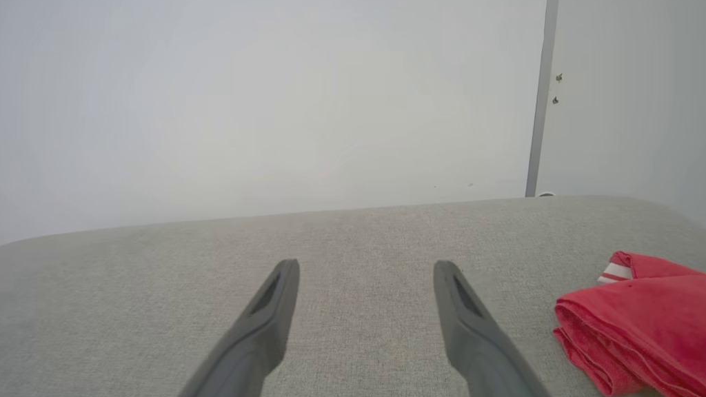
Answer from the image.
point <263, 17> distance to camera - 21.9 inches
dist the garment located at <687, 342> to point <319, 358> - 9.1 inches
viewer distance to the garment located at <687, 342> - 7.2 inches
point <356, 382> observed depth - 9.0 inches
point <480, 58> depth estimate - 21.5 inches
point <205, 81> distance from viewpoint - 24.1 inches
